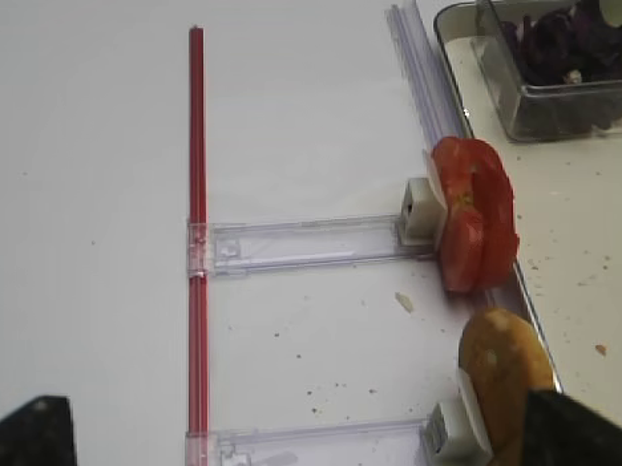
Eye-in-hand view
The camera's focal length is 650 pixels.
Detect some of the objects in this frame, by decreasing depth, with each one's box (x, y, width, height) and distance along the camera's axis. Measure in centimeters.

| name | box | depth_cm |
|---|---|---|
| clear plastic rail | [189, 215, 244, 61] | 40.9 |
| red tomato slice | [432, 137, 86, 155] | 36.6 |
| red tomato slice | [439, 206, 45, 86] | 35.1 |

